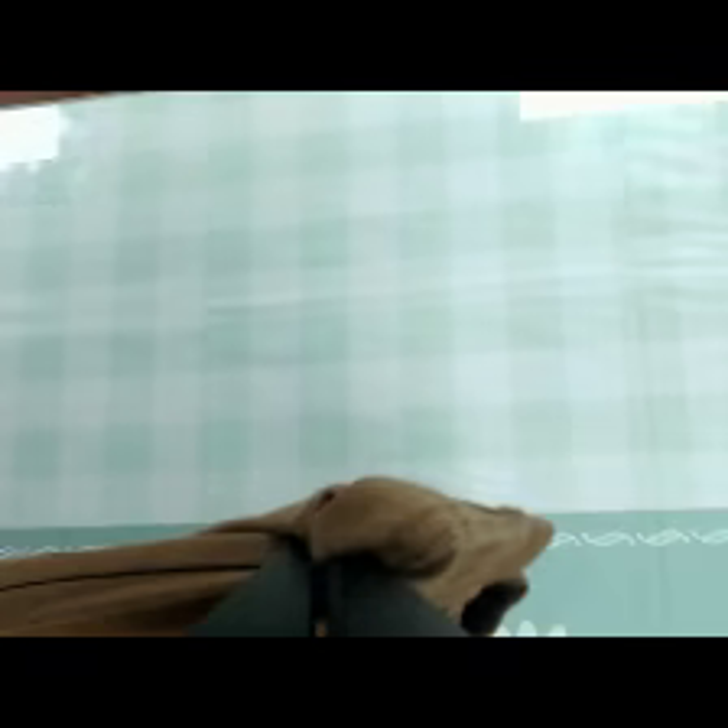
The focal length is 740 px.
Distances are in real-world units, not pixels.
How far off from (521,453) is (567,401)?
5.1 cm

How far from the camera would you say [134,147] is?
648 mm

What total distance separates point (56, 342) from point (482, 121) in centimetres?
39.3

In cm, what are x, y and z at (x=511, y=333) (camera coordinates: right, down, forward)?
(14.8, -5.4, 56.3)

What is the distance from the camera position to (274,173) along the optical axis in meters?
0.621

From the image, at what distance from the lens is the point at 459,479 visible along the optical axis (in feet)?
1.778

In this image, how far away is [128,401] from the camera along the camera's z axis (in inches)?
23.66

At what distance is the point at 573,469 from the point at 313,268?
25.2cm

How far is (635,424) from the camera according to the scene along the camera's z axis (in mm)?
535

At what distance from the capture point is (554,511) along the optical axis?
527 millimetres

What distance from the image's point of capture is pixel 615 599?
0.508 metres

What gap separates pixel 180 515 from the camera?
57.3cm

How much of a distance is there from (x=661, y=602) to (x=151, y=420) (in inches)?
15.53

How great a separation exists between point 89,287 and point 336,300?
0.211 metres

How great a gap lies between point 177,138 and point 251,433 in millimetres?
271

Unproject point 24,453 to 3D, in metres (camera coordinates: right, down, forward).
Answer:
(-0.237, 0.040, 0.606)

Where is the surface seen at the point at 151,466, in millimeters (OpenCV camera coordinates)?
(-130, 49, 586)

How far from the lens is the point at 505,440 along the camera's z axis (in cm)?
54.3
